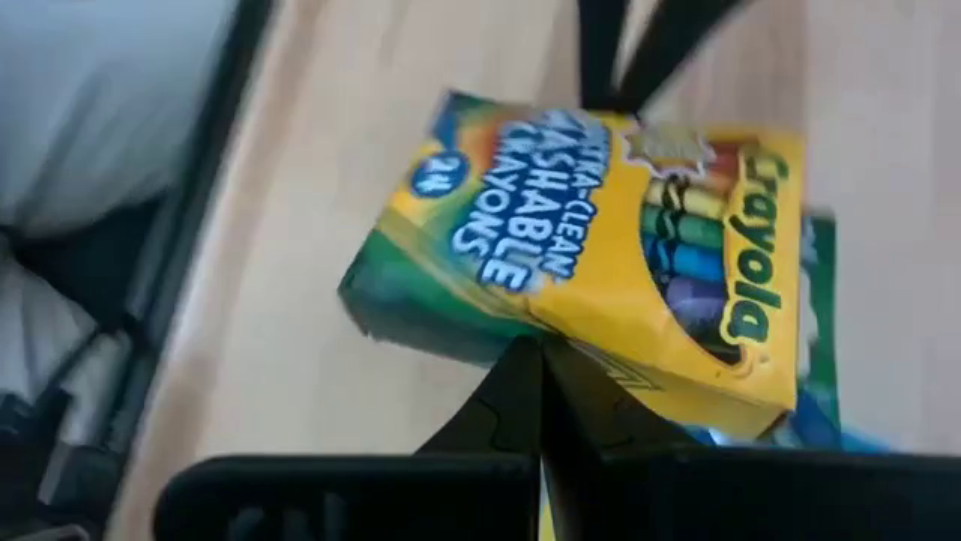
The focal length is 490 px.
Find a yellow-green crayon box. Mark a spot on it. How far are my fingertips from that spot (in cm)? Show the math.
Where the fingertips would meet: at (528, 355), depth ≈ 10.9 cm
Yellow-green crayon box: at (581, 224), depth ≈ 9.3 cm
Ahead = object depth − fingertip depth = 9.3 − 10.9 = -1.6 cm
Right of the fingertips ≈ 0.9 cm
Down from the fingertips ≈ -2.8 cm
Total distance = √(ahead² + right² + down²) = √((-1.6)² + 0.9² + (-2.8)²) = 3.3 cm
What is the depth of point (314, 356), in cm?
17.7
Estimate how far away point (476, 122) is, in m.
0.11
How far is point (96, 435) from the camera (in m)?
0.17
